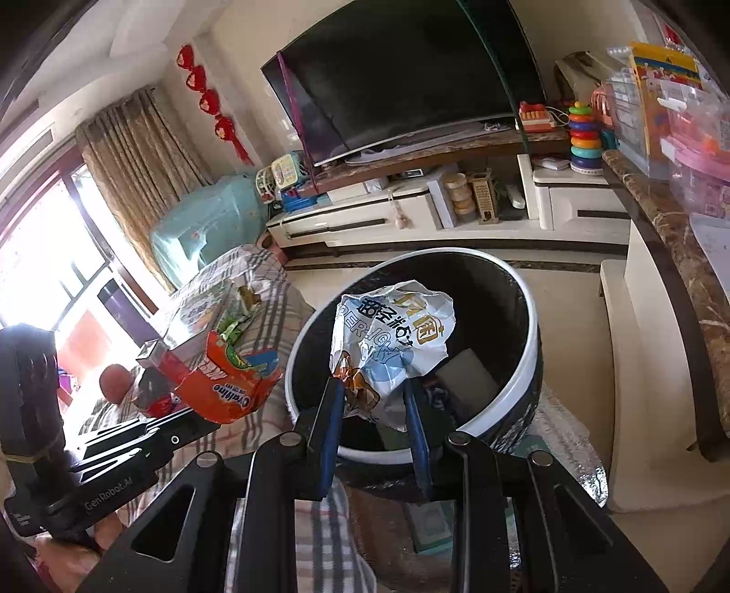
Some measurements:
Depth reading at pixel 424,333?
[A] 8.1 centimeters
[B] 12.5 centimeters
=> [B] 12.5 centimeters
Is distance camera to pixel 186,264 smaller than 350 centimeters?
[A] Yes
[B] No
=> [A] Yes
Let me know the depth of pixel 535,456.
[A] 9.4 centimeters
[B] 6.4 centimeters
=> [B] 6.4 centimeters
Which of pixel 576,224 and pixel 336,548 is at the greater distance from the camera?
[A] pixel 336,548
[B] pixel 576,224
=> [B] pixel 576,224
